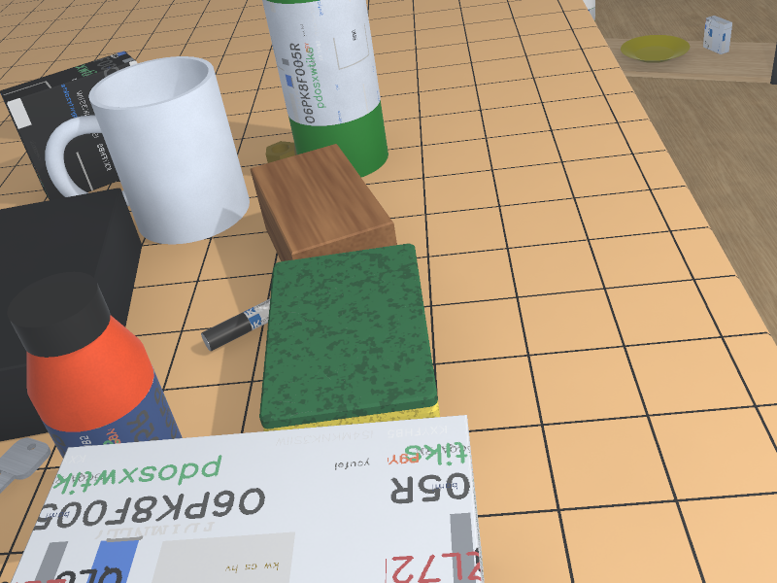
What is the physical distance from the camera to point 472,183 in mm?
503

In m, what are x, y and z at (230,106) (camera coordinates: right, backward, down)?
(-0.124, -0.644, -0.145)

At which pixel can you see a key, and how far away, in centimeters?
[21, 461], 36.1 centimeters

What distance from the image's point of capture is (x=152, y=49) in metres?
0.775

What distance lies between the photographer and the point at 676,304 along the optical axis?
39.0cm

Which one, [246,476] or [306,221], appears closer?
[246,476]

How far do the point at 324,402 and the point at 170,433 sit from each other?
60 mm

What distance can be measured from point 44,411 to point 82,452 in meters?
0.032

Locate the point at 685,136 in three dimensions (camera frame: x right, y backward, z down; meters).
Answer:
(0.694, -1.919, -0.362)

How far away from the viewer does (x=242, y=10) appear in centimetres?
83.2

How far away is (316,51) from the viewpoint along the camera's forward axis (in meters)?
0.473

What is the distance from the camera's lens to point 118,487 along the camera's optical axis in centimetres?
24.6

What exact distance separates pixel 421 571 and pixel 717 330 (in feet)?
0.726

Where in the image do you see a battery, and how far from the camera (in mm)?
(236, 325), 407 mm

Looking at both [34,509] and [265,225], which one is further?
[265,225]

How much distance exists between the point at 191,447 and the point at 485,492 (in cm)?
12.1

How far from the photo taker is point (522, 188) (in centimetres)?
49.0

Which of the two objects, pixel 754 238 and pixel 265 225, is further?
pixel 754 238

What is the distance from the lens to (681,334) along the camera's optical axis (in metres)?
0.373
